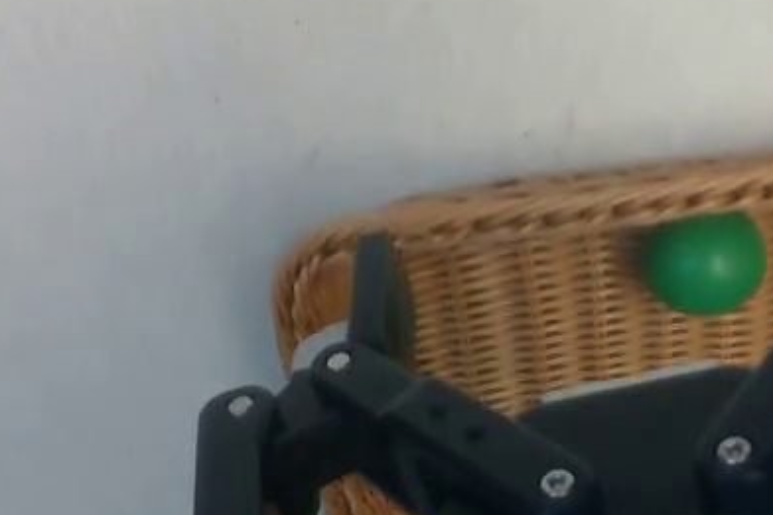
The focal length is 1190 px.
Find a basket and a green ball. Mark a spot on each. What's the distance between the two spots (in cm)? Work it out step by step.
Basket: pixel (533, 300), depth ≈ 47.7 cm
Green ball: pixel (702, 261), depth ≈ 42.2 cm
Gap across the image ≈ 5.7 cm
Depth gap = 47.7 − 42.2 = 5.5 cm
Distance = √(gap across the image² + depth gap²) = √(5.7² + 5.5²) = 7.9 cm
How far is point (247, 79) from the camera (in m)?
0.441
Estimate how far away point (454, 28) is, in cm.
42.8
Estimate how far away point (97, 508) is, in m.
0.563
